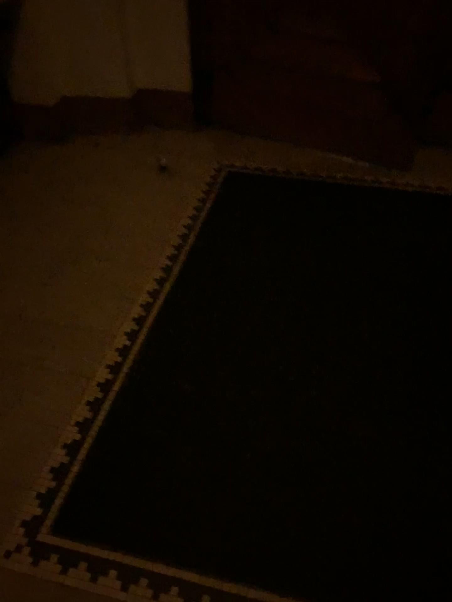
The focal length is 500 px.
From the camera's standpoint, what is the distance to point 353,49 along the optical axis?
242 cm

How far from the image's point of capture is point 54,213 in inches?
94.4

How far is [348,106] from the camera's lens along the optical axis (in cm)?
260

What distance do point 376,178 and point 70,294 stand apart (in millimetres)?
1666

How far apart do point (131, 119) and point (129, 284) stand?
1446 mm

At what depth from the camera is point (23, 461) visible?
1461mm

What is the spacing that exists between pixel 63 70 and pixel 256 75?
3.59ft

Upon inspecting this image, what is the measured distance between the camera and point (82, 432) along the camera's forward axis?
1.52 m

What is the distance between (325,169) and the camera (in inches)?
106

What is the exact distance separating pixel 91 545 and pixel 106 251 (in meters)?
1.24

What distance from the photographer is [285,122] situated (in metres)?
2.84

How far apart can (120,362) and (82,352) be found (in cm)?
15

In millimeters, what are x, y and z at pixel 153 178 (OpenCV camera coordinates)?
(-381, -614, 2631)

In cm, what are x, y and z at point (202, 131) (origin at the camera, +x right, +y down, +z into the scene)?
(-14, -99, 303)

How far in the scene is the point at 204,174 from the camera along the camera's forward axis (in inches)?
105

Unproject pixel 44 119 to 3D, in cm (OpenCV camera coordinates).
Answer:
(-106, -103, 292)

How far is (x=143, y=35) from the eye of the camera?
2.81 m
